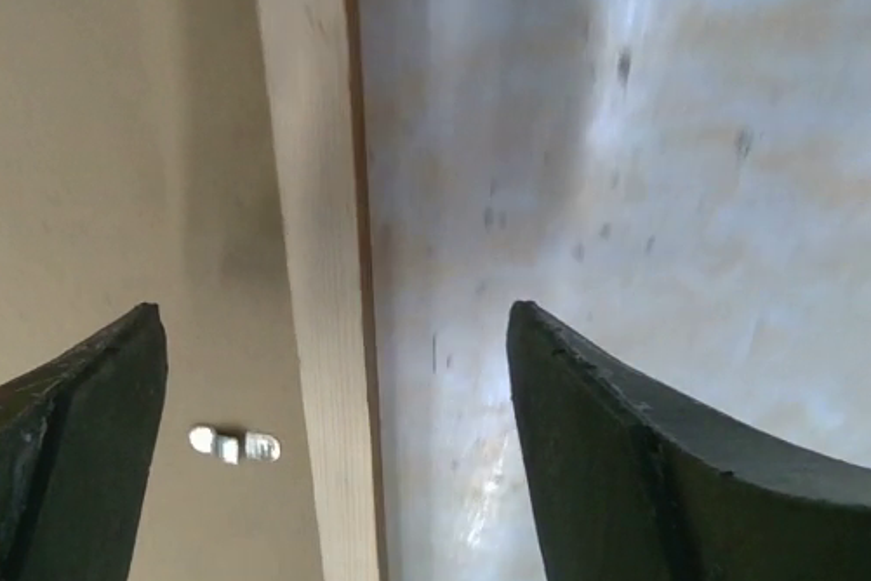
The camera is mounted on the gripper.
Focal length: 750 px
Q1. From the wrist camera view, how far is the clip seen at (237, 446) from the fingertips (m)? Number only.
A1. 0.076

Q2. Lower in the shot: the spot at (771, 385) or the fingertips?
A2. the spot at (771, 385)

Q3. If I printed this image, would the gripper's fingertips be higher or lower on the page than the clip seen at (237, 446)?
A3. higher

